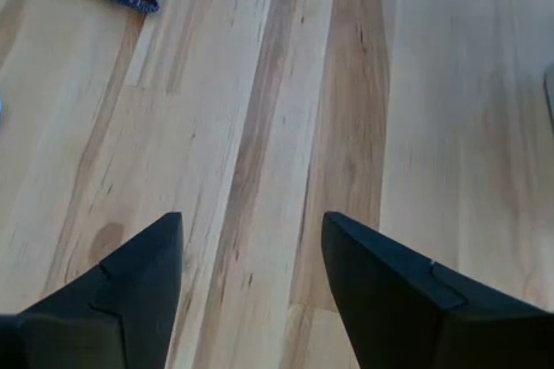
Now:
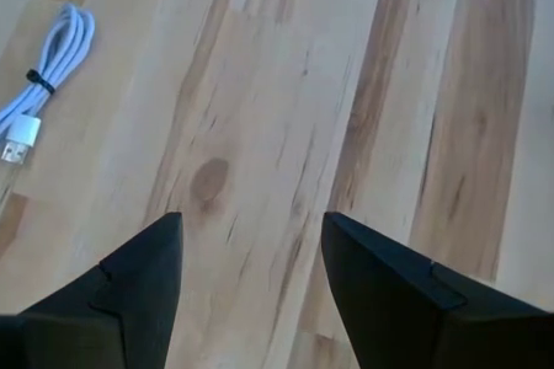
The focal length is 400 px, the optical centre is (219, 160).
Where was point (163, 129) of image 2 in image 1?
[64, 198]
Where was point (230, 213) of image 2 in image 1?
hidden
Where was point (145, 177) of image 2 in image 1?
[47, 245]
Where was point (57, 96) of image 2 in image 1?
out of view
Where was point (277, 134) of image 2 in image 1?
[168, 195]
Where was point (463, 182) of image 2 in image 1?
hidden
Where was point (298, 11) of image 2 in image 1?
[186, 82]
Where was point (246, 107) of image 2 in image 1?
[140, 172]
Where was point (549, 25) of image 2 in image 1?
[403, 80]
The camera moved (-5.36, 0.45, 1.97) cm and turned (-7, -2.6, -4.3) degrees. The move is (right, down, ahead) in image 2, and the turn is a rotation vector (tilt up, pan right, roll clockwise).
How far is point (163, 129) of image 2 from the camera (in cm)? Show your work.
Match in image 1: (64, 198)
Lens distortion: small
With the camera's turn undone = (64, 198) rotated by (7, 2.6, 4.3) degrees = (84, 138)
Shift in x = 84 − 163 = -79 px
Pixels from centre = 84 − 219 = -135 px
Depth = (focal length × move right − pixels from centre × move ahead) ÷ shift = (400 × (-5.36) − (-135) × 1.97) ÷ (-79) = (-2144 − (-265.95)) ÷ (-79) = -1878.05 ÷ (-79) = 23.8 cm
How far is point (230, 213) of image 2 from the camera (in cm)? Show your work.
Match in image 1: hidden, so can't triangulate
Depth ≈ 22.0 cm
